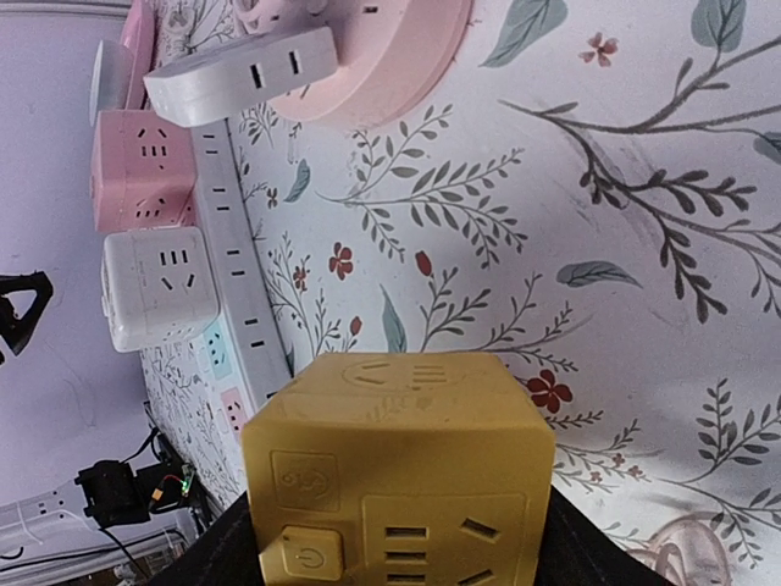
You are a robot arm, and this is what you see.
1. If this photo were flipped top-to-bottom, on which side would the white cube at (x=159, y=281) appear, right or left?
left
2. Should an alarm that triggers when the pink cube at (x=142, y=153) is right of the gripper in the camera view stay silent?
yes
